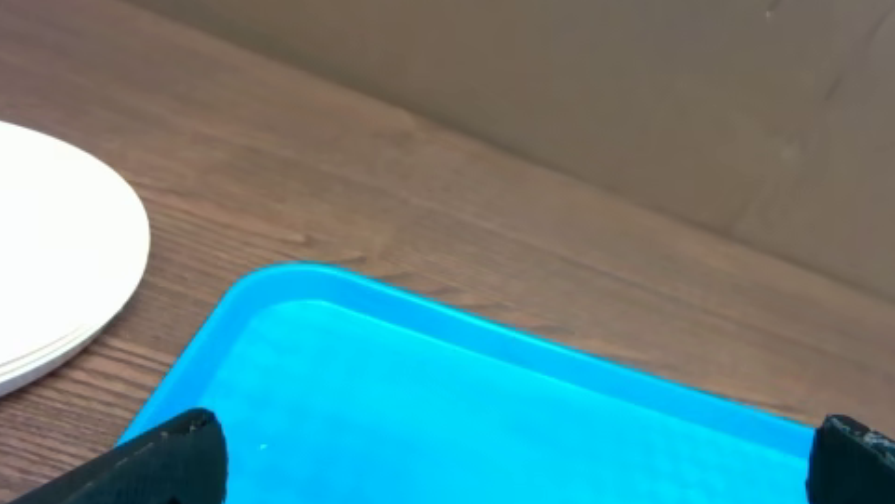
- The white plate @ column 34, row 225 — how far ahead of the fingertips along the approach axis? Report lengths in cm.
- approx. 18.4 cm
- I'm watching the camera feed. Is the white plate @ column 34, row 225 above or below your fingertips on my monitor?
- above
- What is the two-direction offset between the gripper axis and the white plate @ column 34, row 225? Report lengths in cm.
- 23.0 cm to the left, 5.2 cm down
